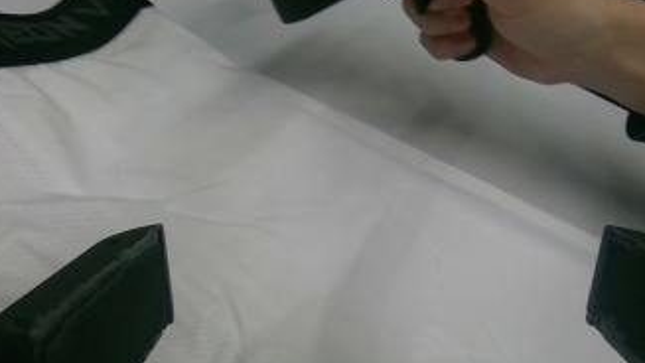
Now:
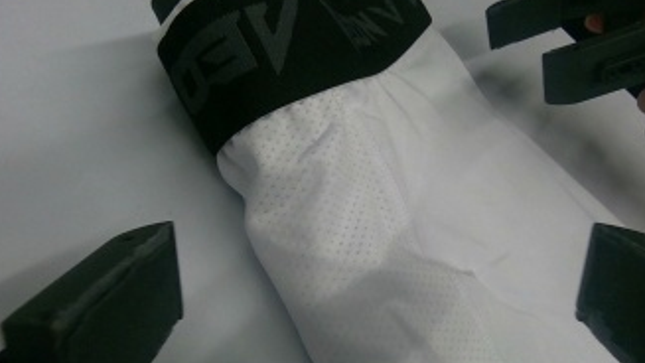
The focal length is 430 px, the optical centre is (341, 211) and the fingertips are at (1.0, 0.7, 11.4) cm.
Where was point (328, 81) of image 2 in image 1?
out of view
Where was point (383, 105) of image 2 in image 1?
[52, 85]
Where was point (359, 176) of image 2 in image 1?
out of view
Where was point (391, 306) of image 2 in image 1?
[18, 238]
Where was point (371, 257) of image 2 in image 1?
out of view
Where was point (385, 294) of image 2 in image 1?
[9, 229]
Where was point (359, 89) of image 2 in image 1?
[0, 76]
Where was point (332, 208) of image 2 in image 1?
out of view
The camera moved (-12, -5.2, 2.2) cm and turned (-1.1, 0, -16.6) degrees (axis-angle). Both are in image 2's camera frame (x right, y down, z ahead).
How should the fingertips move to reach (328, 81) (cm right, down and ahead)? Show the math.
Match in image 1: out of view, so can't triangulate
Depth ≈ 13.0 cm
Right of the camera = (x - centre x) * depth / focal length = (328 - 341) * 13.0 / 430 = -0.4 cm
Down from the camera = (y - centre y) * depth / focal length = (81 - 211) * 13.0 / 430 = -3.9 cm
From the fingertips = (right, down, depth) - fingertips = (-0.4, -3.9, 13.0) - (1.0, 0.7, 11.4) = (-1.4, -4.6, 1.6) cm
Would closing now pinch that exact spot? no
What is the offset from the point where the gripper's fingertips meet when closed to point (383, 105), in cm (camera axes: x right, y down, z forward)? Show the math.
Match in image 1: (52, 85)
Lens distortion: small
Without the rotation = (52, 85) rotated by (1.1, 0, 16.6) degrees = (99, -2)
Shift in x = 99 - 383 = -284 px
Pixels from centre = 99 - 341 = -242 px
Depth = (focal length * move right - pixels from centre * move ahead) / shift = (430 * (-12) - (-242) * 2.2) / (-284) = (-5160 - (-532.4)) / (-284) = -4627.6 / (-284) = 16.3 cm
Right of the camera = (x - centre x) * depth / focal length = (383 - 341) * 16.3 / 430 = 1.6 cm
Down from the camera = (y - centre y) * depth / focal length = (105 - 211) * 16.3 / 430 = -4.0 cm
From the fingertips = (right, down, depth) - fingertips = (1.6, -4.0, 16.3) - (1.0, 0.7, 11.4) = (0.6, -4.7, 4.9) cm
Would closing now pinch that exact spot? no
